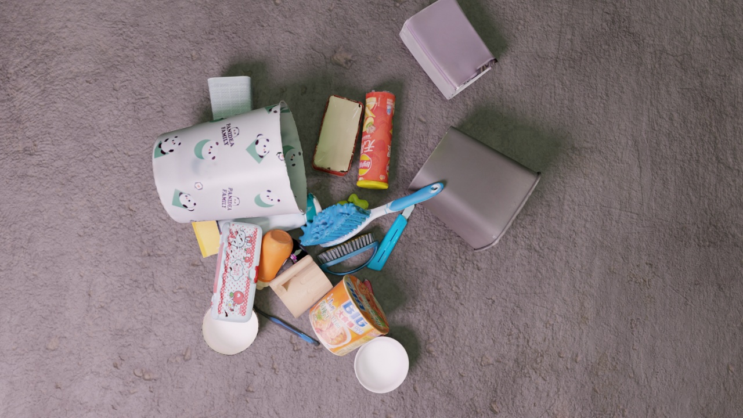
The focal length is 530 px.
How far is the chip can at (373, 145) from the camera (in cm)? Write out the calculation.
Edge pixels: (380, 91), (371, 189)
Physical size parallel to the image plane ~ 22.1 cm
Size in pixels = sqrt((380 - 371)**2 + (189 - 91)**2) = 98 px
Depth = focal length * physical size / size in pixels = 530 * 22.1 / 98 = 119.5 cm
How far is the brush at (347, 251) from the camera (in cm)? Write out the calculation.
Edge pixels: (320, 268), (378, 243)
Physical size parallel to the image plane ~ 14.0 cm
Size in pixels = sqrt((378 - 320)**2 + (268 - 243)**2) = 63 px
Depth = focal length * physical size / size in pixels = 530 * 14.0 / 63 = 117.8 cm
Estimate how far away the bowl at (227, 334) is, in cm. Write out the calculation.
Edge pixels: (202, 331), (258, 331)
Physical size parallel to the image plane ~ 11.9 cm
Size in pixels = 258 - 202 = 56 px
Depth = focal length * physical size / size in pixels = 530 * 11.9 / 56 = 112.6 cm
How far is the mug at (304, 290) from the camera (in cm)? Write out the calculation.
Edge pixels: (281, 301), (321, 270)
Physical size parallel to the image plane ~ 10.8 cm
Size in pixels = sqrt((321 - 281)**2 + (301 - 270)**2) = 51 px
Depth = focal length * physical size / size in pixels = 530 * 10.8 / 51 = 112.2 cm
